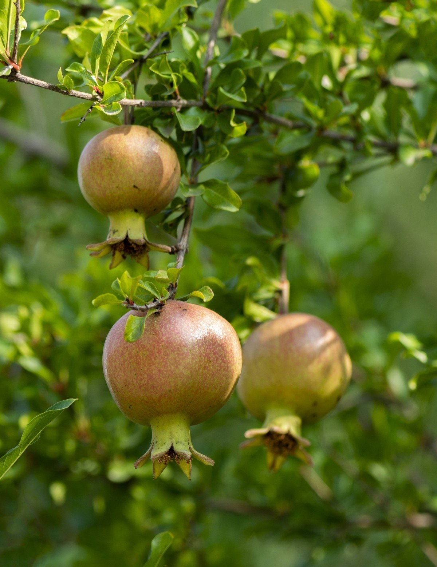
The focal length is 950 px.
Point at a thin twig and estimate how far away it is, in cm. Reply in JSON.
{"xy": [190, 215], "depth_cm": 55.1}
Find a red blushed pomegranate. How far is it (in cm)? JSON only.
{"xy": [173, 377], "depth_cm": 48.2}
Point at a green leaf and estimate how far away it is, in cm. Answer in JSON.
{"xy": [111, 46], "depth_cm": 51.4}
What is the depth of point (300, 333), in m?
0.587
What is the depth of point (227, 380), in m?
0.501
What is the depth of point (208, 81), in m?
0.592
